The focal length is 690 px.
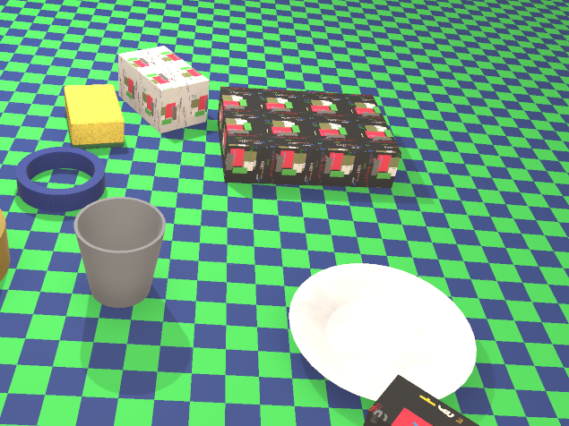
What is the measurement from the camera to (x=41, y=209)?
760mm

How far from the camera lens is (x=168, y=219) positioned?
2.554 feet

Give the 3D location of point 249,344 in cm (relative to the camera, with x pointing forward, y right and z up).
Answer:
(64.8, -3.3, -12.3)

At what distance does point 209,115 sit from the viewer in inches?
38.54

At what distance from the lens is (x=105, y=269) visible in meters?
0.621

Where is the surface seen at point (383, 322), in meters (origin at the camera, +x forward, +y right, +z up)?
(0.691, 0.099, -0.109)

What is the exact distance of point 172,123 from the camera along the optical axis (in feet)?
3.030

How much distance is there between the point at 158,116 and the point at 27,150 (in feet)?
0.562

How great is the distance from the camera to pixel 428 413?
0.399 m

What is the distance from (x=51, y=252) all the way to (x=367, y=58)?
70.8 centimetres

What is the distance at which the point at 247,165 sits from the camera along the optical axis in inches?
33.05

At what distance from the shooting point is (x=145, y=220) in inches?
26.45

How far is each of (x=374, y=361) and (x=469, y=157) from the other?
17.27 inches

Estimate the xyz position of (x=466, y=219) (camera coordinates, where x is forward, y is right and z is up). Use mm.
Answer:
(860, 225, -8)

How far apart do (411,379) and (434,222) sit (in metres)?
0.263

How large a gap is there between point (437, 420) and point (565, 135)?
2.634ft

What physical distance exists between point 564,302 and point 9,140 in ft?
2.250

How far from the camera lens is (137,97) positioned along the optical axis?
942 millimetres
